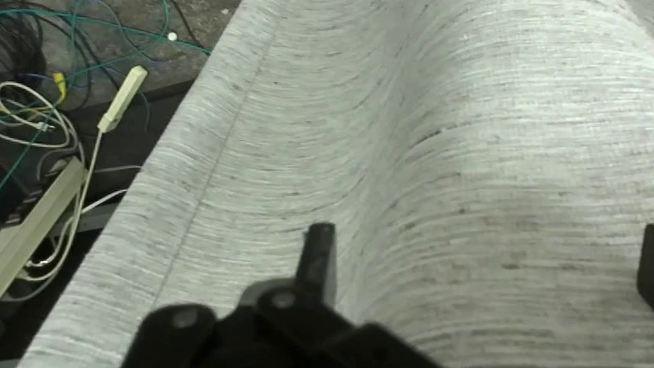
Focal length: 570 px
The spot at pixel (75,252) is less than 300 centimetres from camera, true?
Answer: yes
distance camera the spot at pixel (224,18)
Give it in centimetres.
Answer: 150.9 centimetres
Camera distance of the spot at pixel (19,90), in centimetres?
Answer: 174.9 centimetres
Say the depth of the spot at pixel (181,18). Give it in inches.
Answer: 60.4 inches
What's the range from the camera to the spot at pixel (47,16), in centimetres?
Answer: 159.5 centimetres
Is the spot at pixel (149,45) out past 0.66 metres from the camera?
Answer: yes
